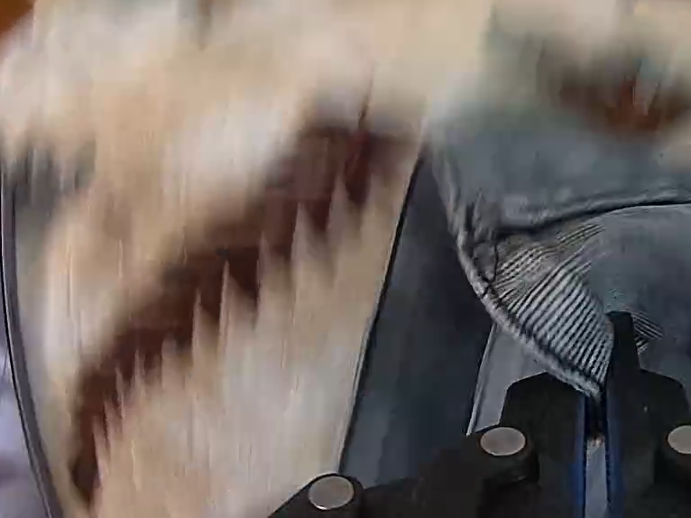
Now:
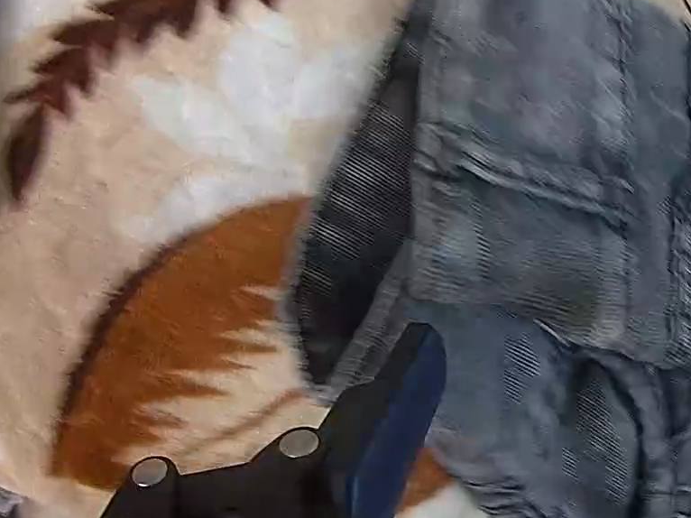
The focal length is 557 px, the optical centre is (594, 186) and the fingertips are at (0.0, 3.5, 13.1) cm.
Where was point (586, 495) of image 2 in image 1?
out of view
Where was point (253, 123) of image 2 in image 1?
[259, 431]
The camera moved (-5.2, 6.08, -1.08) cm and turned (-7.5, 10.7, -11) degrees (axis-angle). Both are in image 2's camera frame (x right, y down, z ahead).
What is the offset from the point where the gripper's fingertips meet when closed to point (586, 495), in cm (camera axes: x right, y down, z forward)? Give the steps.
In image 1: out of view, so can't triangulate
Depth by eye ~ 16.4 cm
Right of the camera ~ -0.2 cm
Down from the camera ~ 10.3 cm
From the fingertips = (right, down, depth) - fingertips = (-0.2, 10.3, 16.4) - (0.0, 3.5, 13.1) = (-0.2, 6.8, 3.3) cm
If I closed now, would that point be between the fingertips? no
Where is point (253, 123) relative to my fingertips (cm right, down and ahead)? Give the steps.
In image 1: (259, 431)
Lens distortion: too large to triangulate
Depth by eye ~ 15.1 cm
Right of the camera ~ -10.8 cm
Down from the camera ~ -2.0 cm
From the fingertips = (right, down, depth) - fingertips = (-10.8, -2.0, 15.1) - (0.0, 3.5, 13.1) = (-10.8, -5.5, 2.0) cm
If I closed now, would that point be between the fingertips? no
